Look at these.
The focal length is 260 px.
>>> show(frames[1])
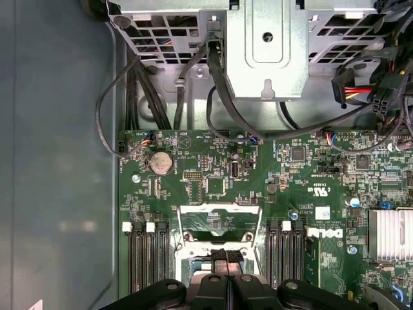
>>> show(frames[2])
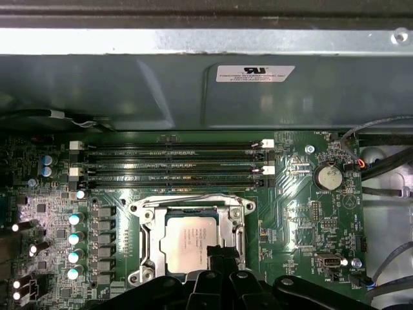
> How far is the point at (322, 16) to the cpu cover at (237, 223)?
6.5 inches
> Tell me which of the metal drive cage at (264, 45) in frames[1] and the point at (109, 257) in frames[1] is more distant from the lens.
the point at (109, 257) in frames[1]
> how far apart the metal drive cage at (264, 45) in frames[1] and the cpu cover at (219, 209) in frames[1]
5.5 inches
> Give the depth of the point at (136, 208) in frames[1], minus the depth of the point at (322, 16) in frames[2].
6.6 inches
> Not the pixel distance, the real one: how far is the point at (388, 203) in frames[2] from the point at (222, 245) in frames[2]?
6.2 inches
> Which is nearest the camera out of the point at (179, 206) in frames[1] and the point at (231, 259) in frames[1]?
the point at (231, 259) in frames[1]
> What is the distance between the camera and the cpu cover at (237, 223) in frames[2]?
8.1 inches
